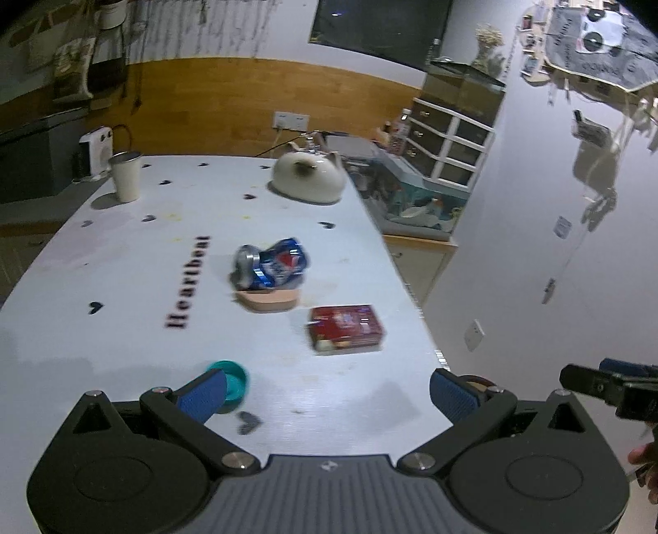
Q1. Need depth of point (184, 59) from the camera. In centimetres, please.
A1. 97.3

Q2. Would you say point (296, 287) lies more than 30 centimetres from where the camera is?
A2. yes

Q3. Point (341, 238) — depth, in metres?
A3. 0.583

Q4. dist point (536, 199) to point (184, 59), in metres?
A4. 1.562

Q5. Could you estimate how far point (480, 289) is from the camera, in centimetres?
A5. 106.4

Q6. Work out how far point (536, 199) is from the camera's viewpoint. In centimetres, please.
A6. 77.1

